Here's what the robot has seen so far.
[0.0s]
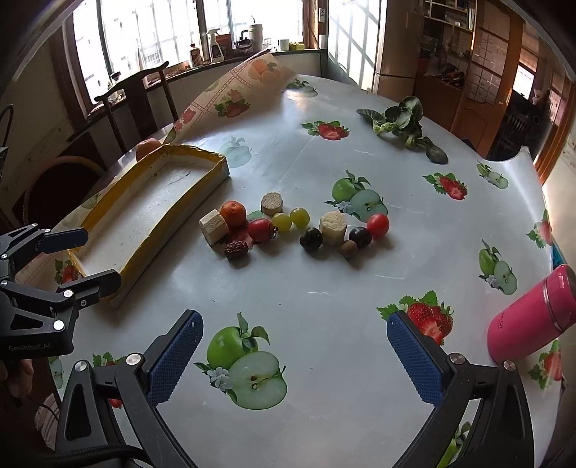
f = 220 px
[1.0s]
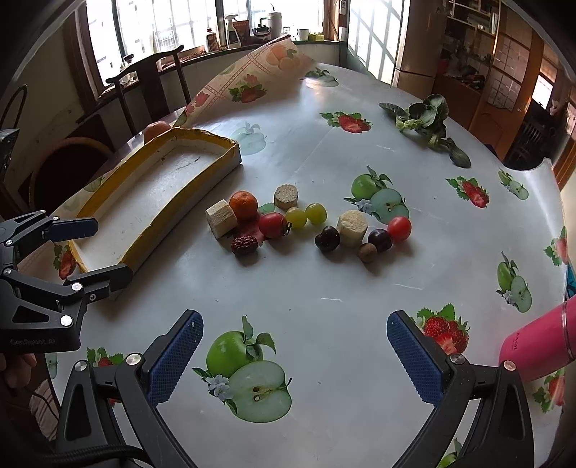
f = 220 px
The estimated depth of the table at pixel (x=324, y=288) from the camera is 22.1 centimeters.
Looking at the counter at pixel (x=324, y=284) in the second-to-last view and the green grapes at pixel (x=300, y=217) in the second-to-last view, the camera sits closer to the counter.
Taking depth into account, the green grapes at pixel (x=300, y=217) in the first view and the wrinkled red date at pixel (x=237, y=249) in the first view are 9.0 centimeters apart.
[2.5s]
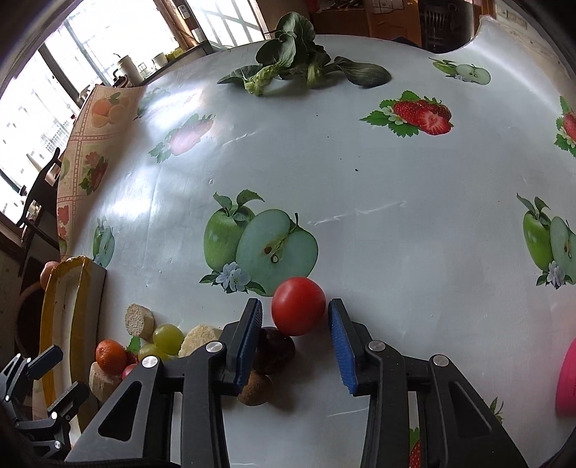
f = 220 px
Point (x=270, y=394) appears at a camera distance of 10.6 centimeters.
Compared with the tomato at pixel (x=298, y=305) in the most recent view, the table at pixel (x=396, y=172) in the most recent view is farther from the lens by 3.8 centimeters.
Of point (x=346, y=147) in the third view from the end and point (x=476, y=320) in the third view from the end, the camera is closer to point (x=476, y=320) in the third view from the end.
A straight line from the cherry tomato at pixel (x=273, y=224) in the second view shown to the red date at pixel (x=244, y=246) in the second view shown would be 3.9 centimeters long.
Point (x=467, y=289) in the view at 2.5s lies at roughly 10.2 centimeters from the camera.
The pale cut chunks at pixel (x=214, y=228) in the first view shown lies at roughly 26.2 centimeters from the camera.
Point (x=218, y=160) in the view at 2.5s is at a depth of 19.0 centimeters.
